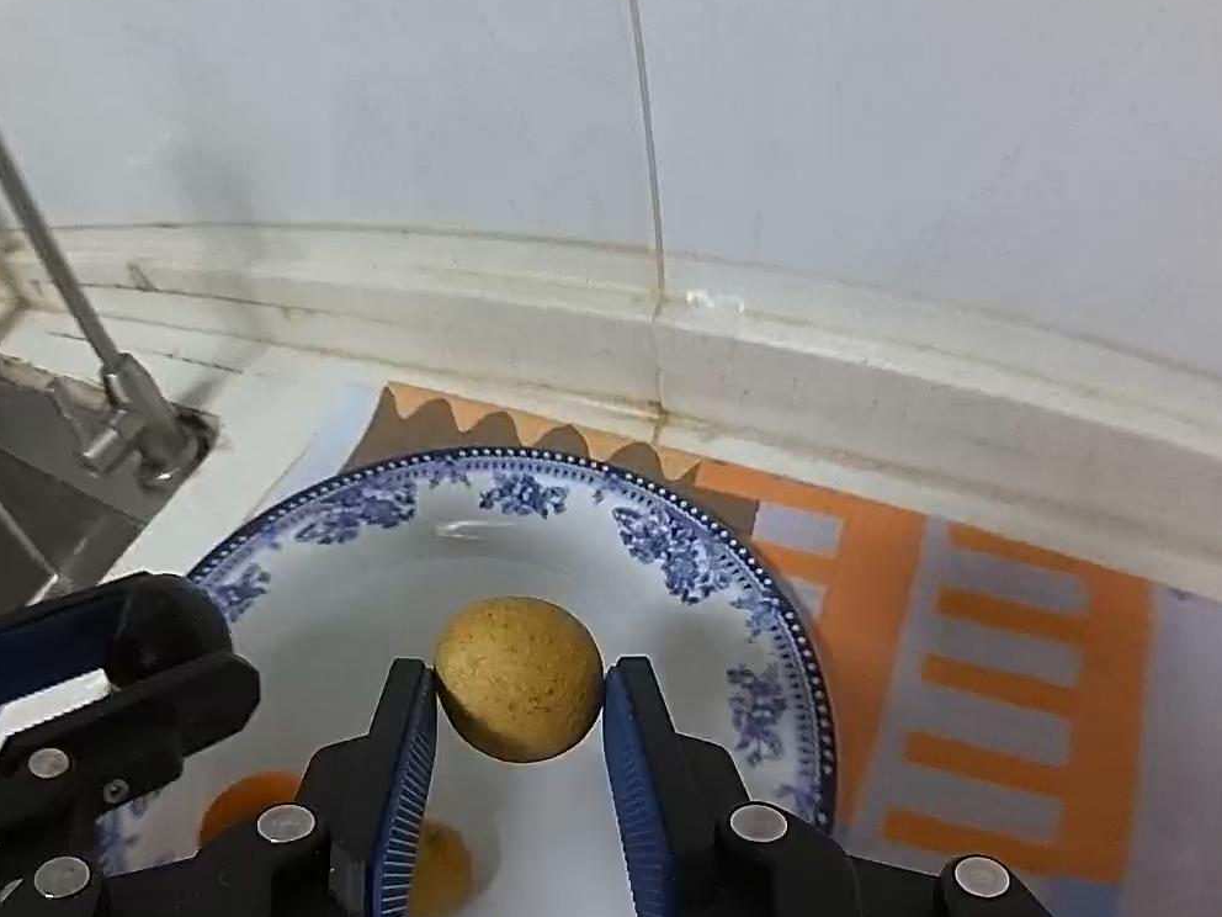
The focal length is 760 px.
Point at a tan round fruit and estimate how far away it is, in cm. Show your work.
Position in the image: (517, 664)
Opposite edges: (501, 598), (541, 760)
Size in pixels = sqrt((541 - 501)**2 + (760 - 598)**2) = 167 px
Actual size ~ 2.7 cm
Depth = focal length * actual size / size in pixels = 760 * 2.7 / 167 = 12.3 cm
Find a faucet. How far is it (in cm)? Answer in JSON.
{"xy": [141, 425], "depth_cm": 31.6}
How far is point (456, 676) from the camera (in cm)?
11.7
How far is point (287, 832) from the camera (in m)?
0.075
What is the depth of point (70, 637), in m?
0.139
